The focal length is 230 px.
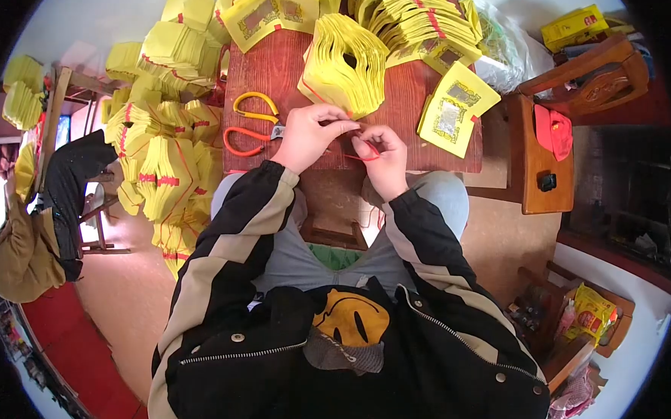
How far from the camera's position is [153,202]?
393 mm

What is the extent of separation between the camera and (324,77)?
1.033 feet

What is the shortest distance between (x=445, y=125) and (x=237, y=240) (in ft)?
1.597

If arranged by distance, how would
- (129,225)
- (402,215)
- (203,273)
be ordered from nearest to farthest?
(203,273) → (402,215) → (129,225)

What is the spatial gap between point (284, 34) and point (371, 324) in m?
0.575

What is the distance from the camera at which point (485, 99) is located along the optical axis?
0.395 meters

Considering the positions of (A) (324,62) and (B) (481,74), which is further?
(B) (481,74)

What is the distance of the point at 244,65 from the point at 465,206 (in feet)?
1.846

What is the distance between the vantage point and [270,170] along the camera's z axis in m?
0.335

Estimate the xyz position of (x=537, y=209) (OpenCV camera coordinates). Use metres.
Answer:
(0.690, 0.001, 0.565)

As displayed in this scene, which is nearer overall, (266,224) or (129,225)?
(266,224)

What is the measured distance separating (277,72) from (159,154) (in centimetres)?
30.8

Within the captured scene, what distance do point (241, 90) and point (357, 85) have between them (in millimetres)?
259

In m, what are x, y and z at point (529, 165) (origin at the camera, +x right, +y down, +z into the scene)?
(0.627, -0.139, 0.545)

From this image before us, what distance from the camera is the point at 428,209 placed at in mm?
368

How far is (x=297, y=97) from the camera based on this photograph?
0.430 metres

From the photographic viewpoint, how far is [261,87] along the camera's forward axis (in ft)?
1.379

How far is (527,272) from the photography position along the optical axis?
1.056 m

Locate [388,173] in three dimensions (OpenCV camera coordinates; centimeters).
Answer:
(8.6, -5.9, 36.9)

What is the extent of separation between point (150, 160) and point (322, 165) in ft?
1.268

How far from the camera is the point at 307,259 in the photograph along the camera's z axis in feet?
1.579

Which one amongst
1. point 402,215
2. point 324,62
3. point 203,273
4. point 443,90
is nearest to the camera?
point 203,273
